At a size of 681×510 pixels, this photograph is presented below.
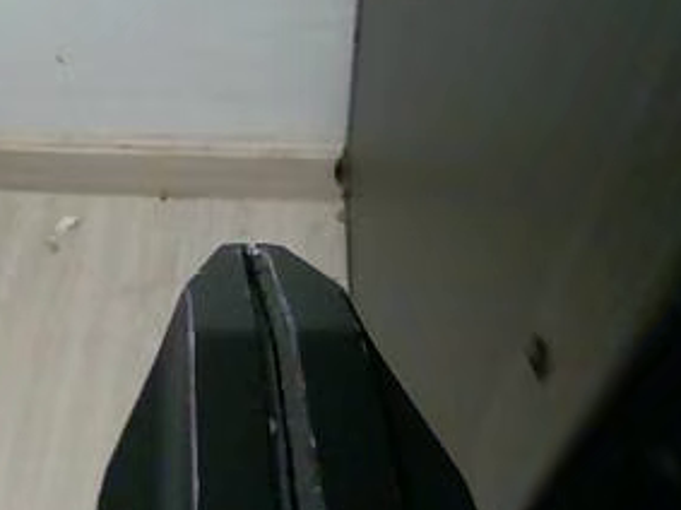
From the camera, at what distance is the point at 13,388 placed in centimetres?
88.3

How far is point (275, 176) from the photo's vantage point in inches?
37.72

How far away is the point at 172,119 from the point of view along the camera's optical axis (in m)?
0.898

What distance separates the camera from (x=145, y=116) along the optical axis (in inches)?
35.23

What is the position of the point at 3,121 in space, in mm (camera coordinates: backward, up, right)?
(-903, 124, -317)

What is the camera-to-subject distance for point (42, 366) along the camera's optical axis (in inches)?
35.24

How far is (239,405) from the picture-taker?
0.079 meters

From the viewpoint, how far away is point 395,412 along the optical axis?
0.083 meters

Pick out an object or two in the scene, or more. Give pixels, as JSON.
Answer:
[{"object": "black cabinet", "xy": [602, 66]}]

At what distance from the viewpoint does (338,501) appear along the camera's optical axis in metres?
0.073

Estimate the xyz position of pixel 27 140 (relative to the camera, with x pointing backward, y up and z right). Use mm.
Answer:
(-928, 108, -301)
